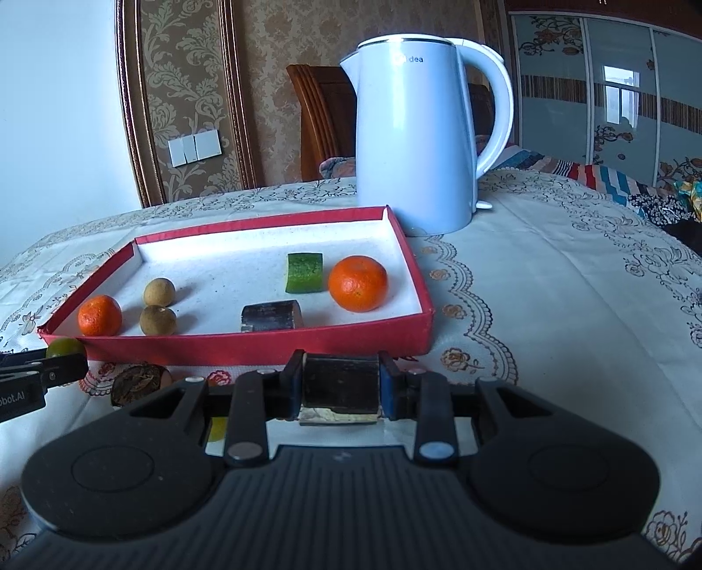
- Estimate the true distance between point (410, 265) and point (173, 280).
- Approximately 0.240 metres.
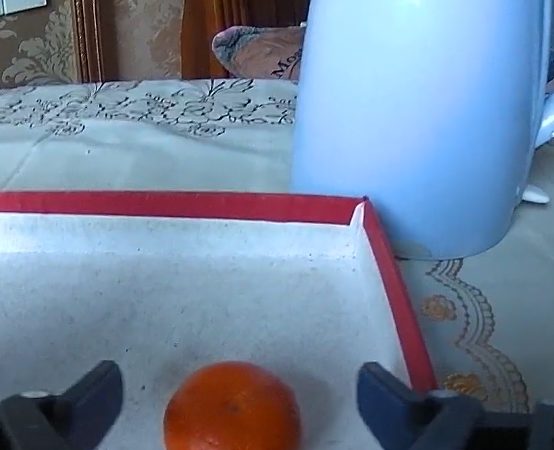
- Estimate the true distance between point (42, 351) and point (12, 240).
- Approximately 0.079 metres.
